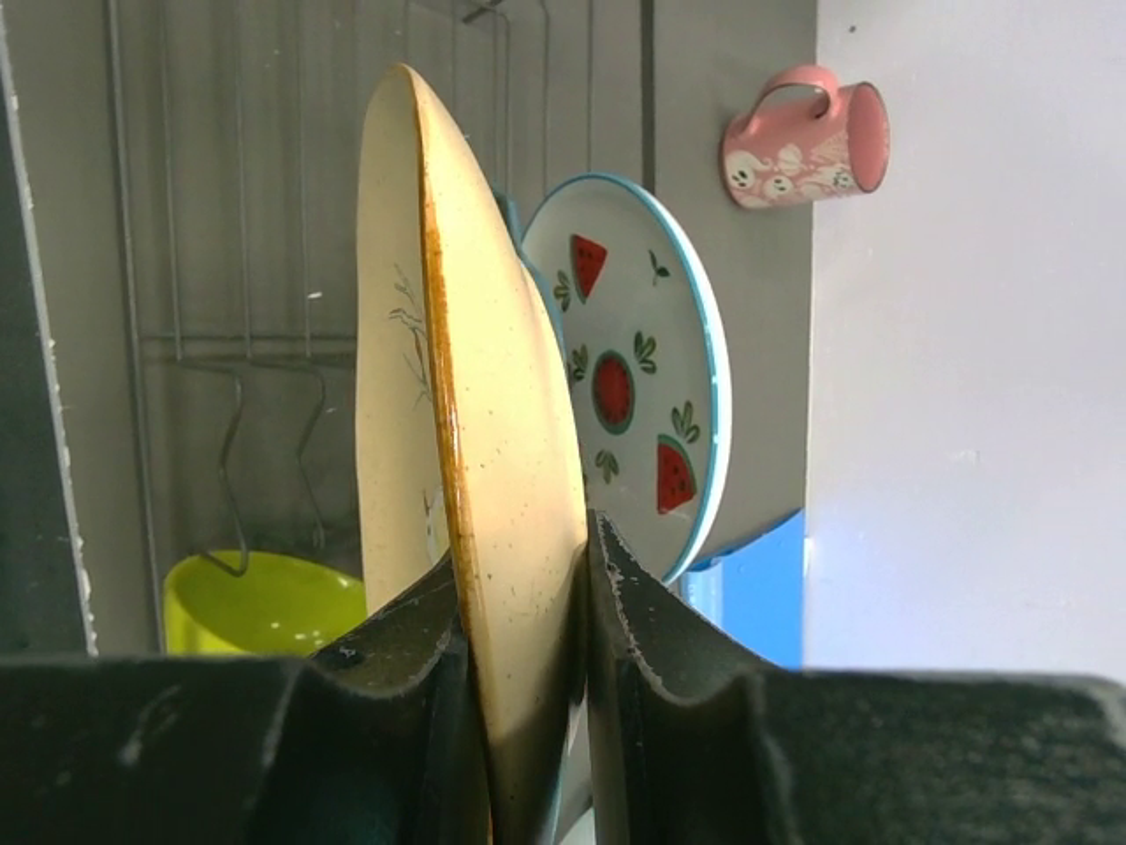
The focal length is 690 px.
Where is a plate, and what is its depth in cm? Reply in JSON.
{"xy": [630, 289], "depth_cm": 31.3}
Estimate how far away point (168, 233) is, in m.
0.311
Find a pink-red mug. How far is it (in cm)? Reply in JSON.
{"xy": [811, 148], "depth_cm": 55.1}
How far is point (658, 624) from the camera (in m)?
0.085
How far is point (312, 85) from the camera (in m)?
0.352
